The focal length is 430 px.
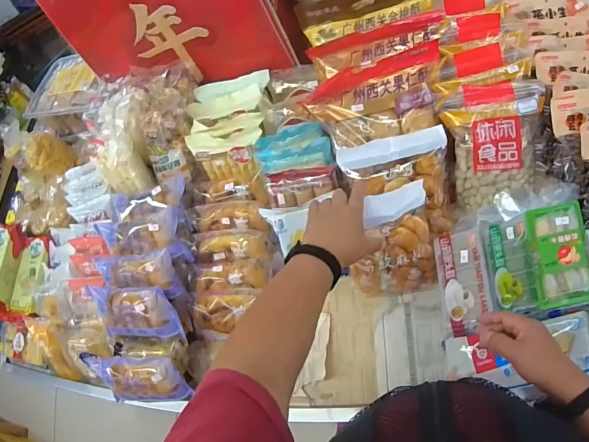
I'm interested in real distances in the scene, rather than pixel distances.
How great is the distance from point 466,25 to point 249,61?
1.514 feet

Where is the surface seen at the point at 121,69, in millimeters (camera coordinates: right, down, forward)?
(-405, -324, 882)

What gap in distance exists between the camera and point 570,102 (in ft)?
1.834

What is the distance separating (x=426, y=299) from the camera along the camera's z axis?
0.714 metres

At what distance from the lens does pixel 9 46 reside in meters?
2.384

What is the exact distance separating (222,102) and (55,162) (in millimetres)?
477

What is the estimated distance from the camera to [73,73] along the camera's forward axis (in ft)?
3.480

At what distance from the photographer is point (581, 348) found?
52.9 centimetres

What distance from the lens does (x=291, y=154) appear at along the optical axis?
79.7 centimetres

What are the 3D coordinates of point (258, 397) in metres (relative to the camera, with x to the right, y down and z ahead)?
(-0.035, 0.152, 0.351)

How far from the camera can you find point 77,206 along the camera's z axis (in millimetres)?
923

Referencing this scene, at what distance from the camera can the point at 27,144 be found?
92.2 cm

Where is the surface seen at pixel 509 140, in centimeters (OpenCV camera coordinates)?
(34.8, -12.4, 63.2)

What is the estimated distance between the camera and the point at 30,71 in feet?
8.607

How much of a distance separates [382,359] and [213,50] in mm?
699
